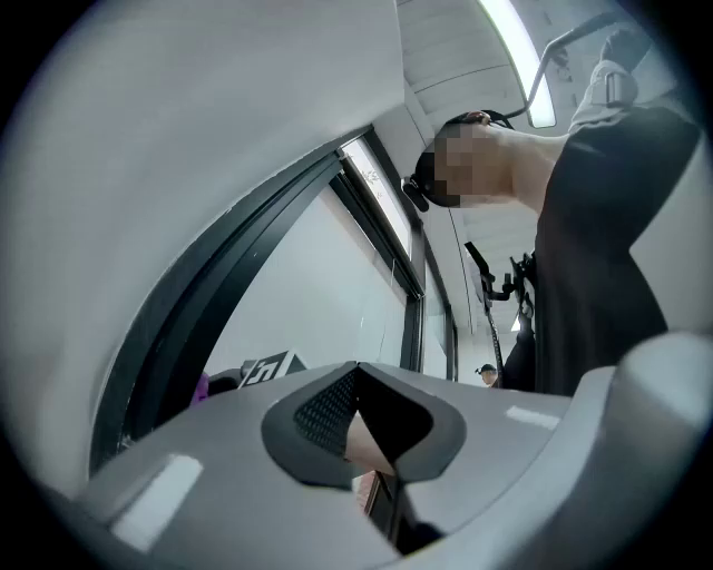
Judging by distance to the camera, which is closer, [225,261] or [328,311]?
[225,261]

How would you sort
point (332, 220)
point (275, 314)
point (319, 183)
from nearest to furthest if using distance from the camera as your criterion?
point (275, 314) → point (319, 183) → point (332, 220)

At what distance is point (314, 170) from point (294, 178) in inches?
3.80

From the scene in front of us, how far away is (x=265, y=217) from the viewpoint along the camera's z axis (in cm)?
29.4

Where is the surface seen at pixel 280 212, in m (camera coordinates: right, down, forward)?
(-0.163, -0.154, 0.323)

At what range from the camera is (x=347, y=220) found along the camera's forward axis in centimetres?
64.5

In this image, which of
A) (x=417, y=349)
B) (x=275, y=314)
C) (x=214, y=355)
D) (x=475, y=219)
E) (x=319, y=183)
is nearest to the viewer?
(x=214, y=355)

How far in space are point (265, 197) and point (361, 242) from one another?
1.553 ft

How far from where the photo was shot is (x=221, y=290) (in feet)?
0.72

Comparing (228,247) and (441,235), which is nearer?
(228,247)

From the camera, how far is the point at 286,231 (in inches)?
13.08

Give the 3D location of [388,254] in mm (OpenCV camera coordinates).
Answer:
(152, -146, 808)

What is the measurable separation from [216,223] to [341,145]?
55.1cm

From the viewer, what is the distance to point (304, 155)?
0.37 metres

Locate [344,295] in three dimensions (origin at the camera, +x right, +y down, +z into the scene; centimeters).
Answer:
(-4.2, 3.9, 56.6)

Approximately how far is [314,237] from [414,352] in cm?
78.0

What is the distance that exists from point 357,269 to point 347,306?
160 mm

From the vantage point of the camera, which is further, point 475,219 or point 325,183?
point 475,219

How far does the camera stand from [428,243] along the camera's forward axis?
5.440ft

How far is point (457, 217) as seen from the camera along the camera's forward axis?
4.443 ft

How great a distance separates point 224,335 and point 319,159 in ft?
1.62

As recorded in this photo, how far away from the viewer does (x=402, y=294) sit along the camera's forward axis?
1.03 m

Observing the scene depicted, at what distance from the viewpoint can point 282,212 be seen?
1.066 feet
